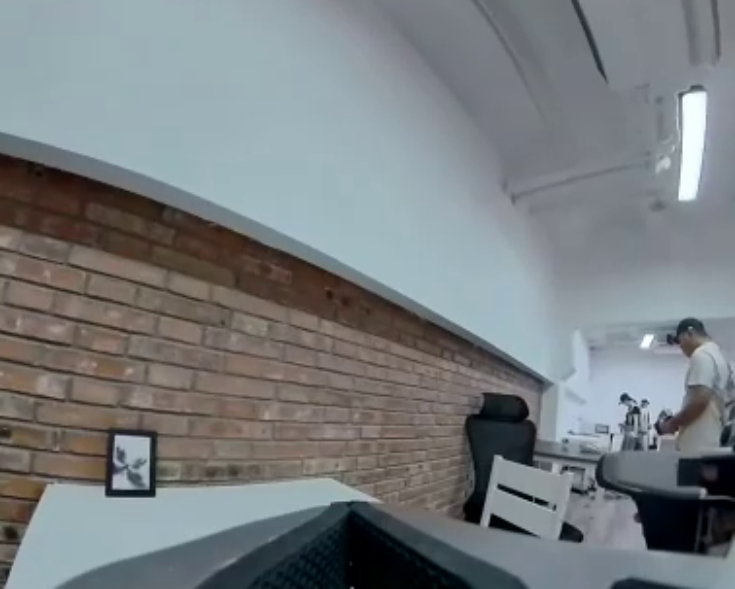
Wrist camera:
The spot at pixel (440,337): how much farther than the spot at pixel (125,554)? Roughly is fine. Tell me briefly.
1241 millimetres behind.
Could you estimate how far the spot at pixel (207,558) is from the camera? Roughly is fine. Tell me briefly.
The camera is 49 millimetres from the spot at pixel (207,558).
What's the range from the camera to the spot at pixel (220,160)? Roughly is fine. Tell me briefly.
Roughly 652 millimetres.
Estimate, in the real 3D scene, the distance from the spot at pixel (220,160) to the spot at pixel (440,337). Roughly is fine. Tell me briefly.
Estimated: 1231 millimetres.
